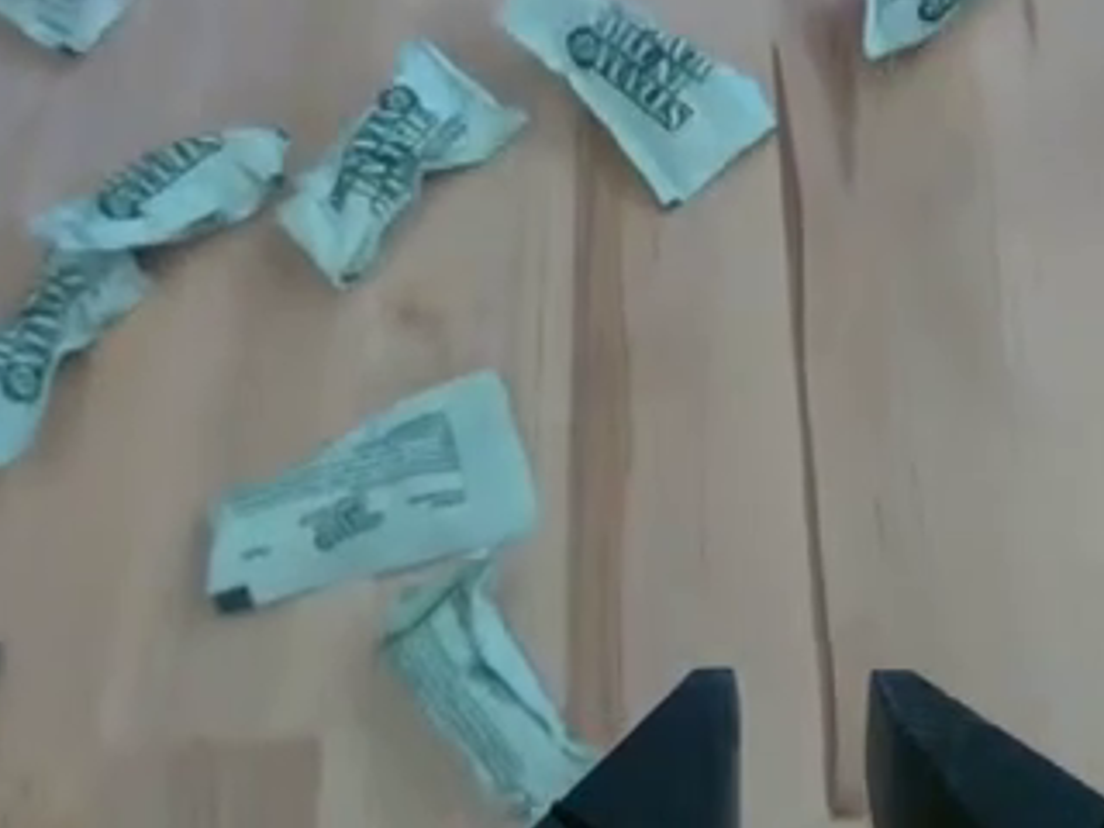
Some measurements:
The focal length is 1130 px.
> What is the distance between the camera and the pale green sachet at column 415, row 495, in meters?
The camera is separated from the pale green sachet at column 415, row 495 by 0.208 meters.
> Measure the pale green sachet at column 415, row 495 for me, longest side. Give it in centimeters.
The true length of the pale green sachet at column 415, row 495, not its pixel size, is 5.9 centimeters.
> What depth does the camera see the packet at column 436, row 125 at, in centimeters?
The range from the camera to the packet at column 436, row 125 is 23.7 centimeters.
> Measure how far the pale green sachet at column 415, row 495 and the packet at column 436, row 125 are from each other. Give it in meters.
The 3D distance between the pale green sachet at column 415, row 495 and the packet at column 436, row 125 comes to 0.084 meters.
